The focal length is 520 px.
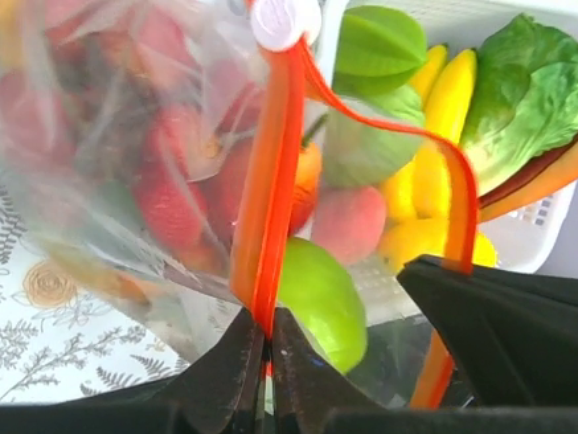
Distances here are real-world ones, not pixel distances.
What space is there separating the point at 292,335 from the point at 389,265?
0.349 metres

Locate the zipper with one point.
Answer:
(271,170)

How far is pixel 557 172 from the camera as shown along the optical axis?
20.31 inches

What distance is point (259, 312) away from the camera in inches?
5.03

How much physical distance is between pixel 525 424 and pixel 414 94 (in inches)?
14.79

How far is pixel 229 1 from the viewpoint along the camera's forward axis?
1.256 feet

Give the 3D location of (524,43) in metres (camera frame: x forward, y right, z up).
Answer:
(0.420, 0.185, 0.136)

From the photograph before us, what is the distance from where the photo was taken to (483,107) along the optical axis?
44.6cm

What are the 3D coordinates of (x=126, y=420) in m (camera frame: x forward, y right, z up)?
(0.032, -0.010, -0.013)

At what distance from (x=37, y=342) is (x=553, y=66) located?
1.508 feet

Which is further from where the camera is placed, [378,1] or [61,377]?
[61,377]

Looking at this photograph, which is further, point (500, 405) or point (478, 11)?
point (478, 11)

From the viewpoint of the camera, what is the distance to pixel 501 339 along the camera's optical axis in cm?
20.1

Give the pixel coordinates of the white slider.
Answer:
[286,13]

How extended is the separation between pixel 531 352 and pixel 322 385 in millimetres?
139

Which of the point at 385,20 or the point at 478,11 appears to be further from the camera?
the point at 478,11

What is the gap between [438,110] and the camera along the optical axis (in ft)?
1.487

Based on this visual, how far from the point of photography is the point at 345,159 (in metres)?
0.379

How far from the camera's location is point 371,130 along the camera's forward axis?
0.370 metres
